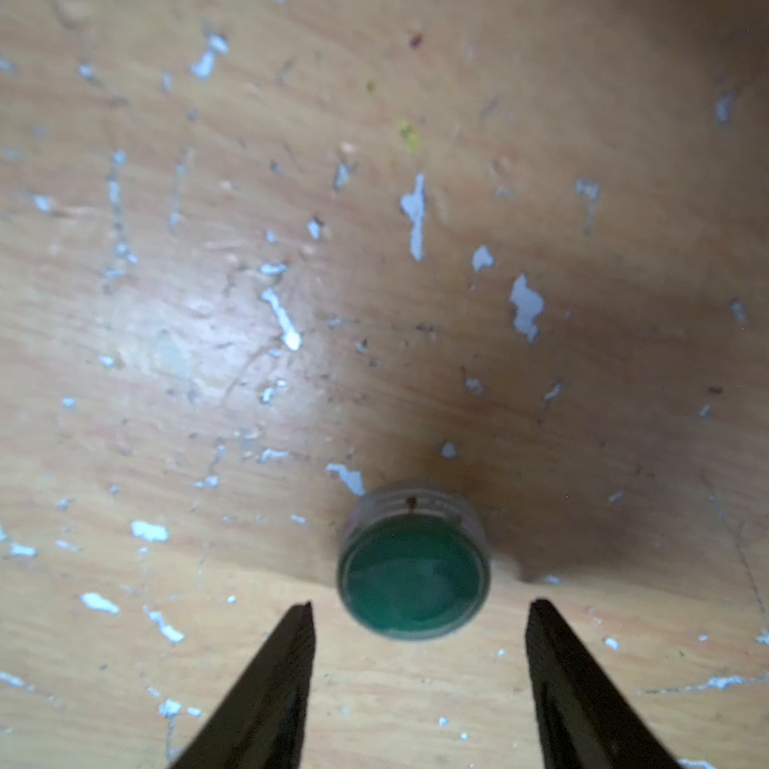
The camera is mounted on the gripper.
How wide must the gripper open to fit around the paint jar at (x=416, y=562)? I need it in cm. My estimate is 3.1 centimetres.
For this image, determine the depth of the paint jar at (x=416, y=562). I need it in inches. The camera is 3.3 inches from the paint jar at (x=416, y=562).
